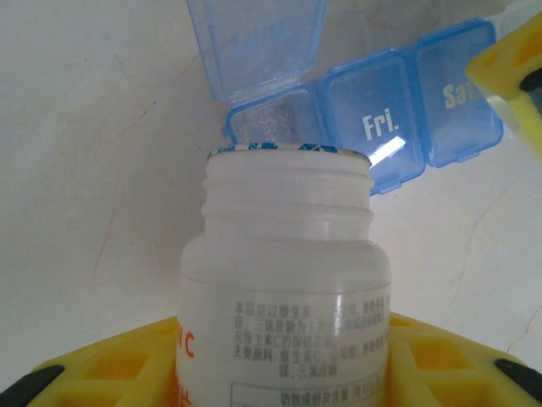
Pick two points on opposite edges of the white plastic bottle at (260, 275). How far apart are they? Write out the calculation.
True size ≈ 4.0 cm
Endpoints: (181, 273), (390, 279)
Size in the image = √((390 - 181)² + (279 - 273)²) = 209 px
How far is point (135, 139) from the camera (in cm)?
10.5
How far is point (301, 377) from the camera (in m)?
0.052
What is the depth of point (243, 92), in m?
0.099
